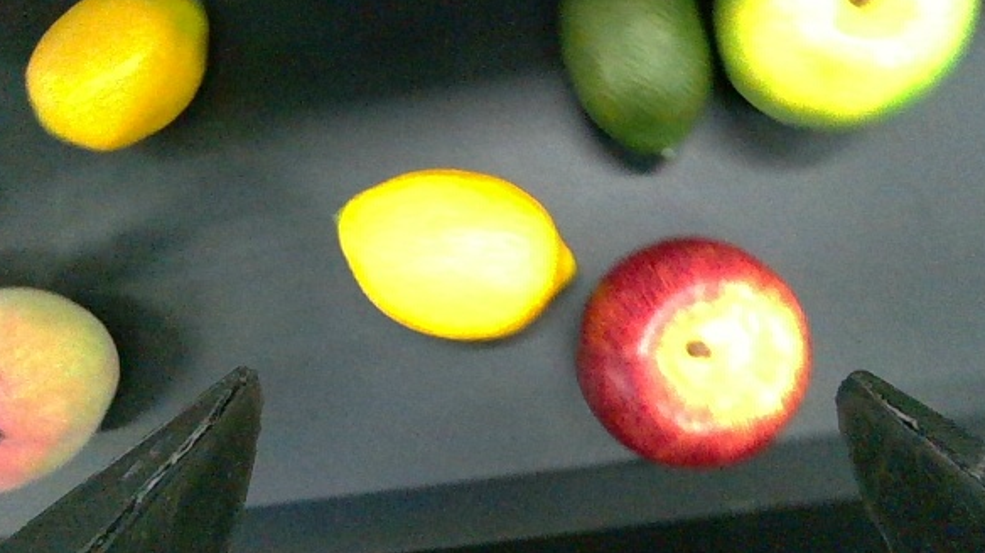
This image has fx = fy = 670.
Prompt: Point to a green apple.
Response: x=844, y=0

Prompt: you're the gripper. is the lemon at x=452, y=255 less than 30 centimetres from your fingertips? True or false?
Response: true

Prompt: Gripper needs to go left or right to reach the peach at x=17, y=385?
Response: left

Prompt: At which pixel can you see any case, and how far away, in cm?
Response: not found

